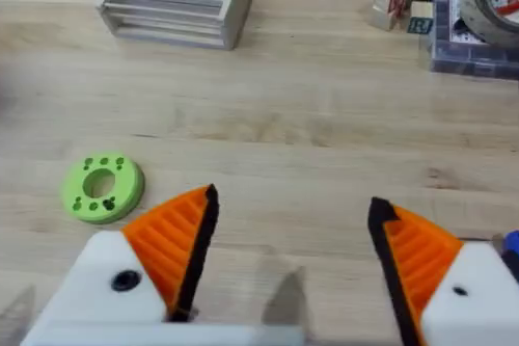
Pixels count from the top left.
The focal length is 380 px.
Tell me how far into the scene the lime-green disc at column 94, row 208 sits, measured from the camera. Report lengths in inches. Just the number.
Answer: 17.2
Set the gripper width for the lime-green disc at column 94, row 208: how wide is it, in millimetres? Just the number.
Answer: 91
